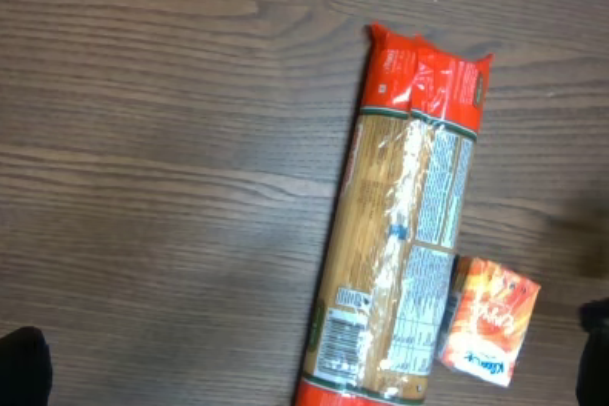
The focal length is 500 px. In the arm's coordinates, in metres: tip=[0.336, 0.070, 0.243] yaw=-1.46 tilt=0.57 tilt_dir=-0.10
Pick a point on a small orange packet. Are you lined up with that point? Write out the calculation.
Small orange packet: pixel (494, 296)
Where the gripper would land: (256, 265)
Offset right in the picture ~ 0.157 m
Offset up in the picture ~ -0.017 m
Picture right, in the arm's axes = (cos(yaw), sin(yaw)) = (cos(-1.46), sin(-1.46)) = (0.111, -0.994)
Picture up, in the arm's axes = (-sin(yaw), cos(yaw)) = (0.994, 0.111)
Move = offset right * picture right + offset up * picture up = 0.157 * (0.111, -0.994) + (-0.017) * (0.994, 0.111) = (0.001, -0.158) m
Goal = tip + move = (0.336, 0.070) + (0.001, -0.158) = (0.337, -0.088) m
Length of the move = sqrt(0.001**2 + (-0.158)**2) = 0.158 m
Lined up (within 0.02 m)? 0.158 >= 0.02, so no
